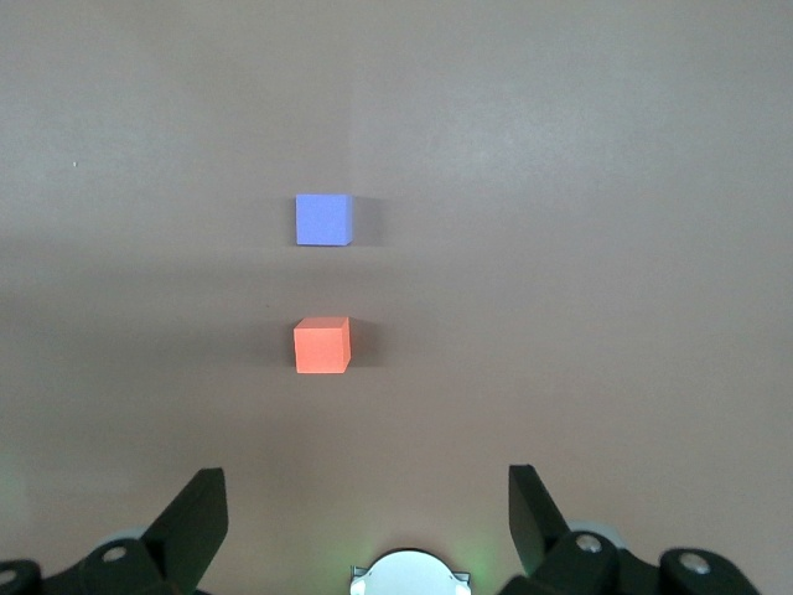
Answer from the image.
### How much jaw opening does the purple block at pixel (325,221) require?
69 millimeters.

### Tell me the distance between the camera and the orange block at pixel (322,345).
609 millimeters.

